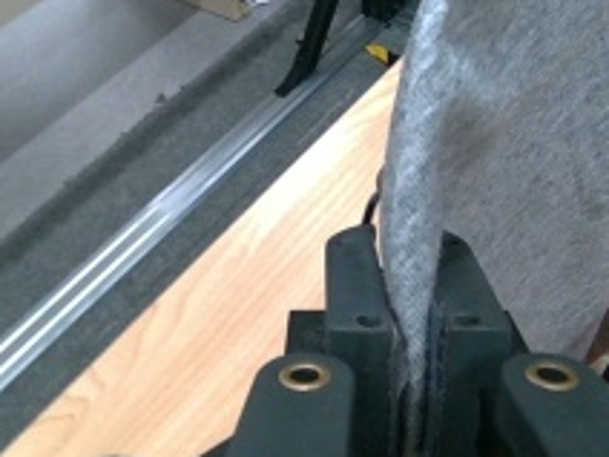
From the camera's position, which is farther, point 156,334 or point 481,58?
point 156,334

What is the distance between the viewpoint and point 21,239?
1.289m

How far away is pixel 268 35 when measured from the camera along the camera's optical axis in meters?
1.569

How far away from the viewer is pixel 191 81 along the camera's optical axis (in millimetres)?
1511

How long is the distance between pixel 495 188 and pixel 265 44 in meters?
1.505

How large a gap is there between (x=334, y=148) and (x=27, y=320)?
0.903 metres

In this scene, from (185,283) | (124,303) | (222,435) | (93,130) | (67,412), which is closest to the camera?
(222,435)

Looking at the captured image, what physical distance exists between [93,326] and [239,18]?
0.900 meters

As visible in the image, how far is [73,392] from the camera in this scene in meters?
0.389

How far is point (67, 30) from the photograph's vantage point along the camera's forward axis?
1731 millimetres

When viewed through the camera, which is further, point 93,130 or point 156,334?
point 93,130

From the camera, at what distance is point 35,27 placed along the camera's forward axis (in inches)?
69.36

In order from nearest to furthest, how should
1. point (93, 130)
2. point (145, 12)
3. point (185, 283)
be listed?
point (185, 283)
point (93, 130)
point (145, 12)

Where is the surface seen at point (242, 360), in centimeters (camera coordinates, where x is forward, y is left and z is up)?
(38.1, 3.7, -8.1)

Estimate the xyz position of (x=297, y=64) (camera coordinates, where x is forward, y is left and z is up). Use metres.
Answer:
(1.423, 0.015, 0.370)

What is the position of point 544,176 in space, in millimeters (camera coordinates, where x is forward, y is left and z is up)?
(131, -51, 11)

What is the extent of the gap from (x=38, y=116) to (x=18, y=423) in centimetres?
77.9

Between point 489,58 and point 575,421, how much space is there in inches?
2.12

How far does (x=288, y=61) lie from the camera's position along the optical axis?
1.494 meters

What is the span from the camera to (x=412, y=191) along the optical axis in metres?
0.085

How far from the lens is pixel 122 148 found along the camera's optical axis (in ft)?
4.606

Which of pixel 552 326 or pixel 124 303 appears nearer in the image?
pixel 552 326
